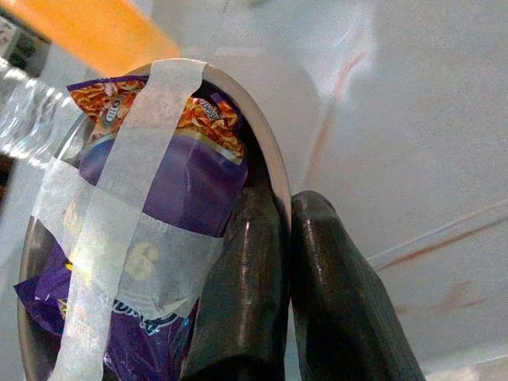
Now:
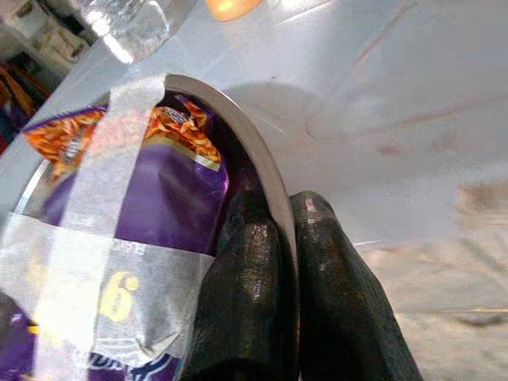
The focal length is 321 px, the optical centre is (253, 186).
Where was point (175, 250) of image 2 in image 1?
moved
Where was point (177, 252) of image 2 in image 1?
moved
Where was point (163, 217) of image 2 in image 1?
moved
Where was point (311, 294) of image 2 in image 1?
on the gripper
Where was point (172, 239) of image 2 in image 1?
moved
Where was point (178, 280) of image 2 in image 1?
moved
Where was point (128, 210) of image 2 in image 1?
moved
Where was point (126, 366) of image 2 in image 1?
moved
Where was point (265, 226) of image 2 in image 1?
on the gripper
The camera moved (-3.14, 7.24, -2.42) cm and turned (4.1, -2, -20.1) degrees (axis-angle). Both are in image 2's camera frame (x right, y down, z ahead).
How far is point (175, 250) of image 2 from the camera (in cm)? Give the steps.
Same point in image 1: it moved, so can't triangulate
Depth by eye ~ 9.8 cm
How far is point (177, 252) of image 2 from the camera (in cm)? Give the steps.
Same point in image 1: it moved, so can't triangulate
Depth by eye ~ 9.8 cm
